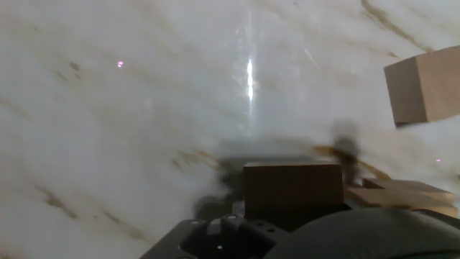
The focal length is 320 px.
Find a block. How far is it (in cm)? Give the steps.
Pixel: (424, 76)
Edge pixels: (421, 54), (434, 121)
Apparent size = √((434 − 421)² + (121 − 54)²) = 68 px
True size ≈ 5.6 cm
Distance = focal length × true size ÷ apparent size = 320 × 5.6 ÷ 68 = 26.4 cm
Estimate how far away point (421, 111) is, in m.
0.277
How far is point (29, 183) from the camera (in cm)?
33.7
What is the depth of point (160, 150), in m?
0.335
